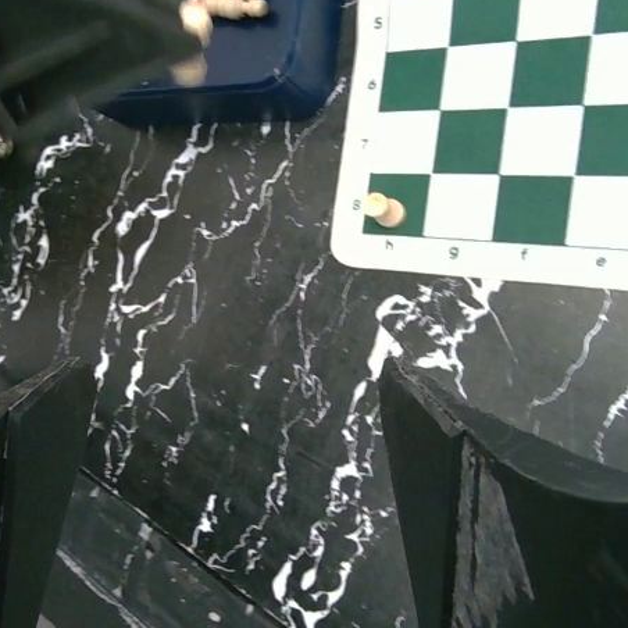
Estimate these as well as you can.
Question: The blue tray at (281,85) vs. the small cream pawn at (382,210) — which is nearer the gripper?
1: the blue tray
2: the small cream pawn
Answer: 2

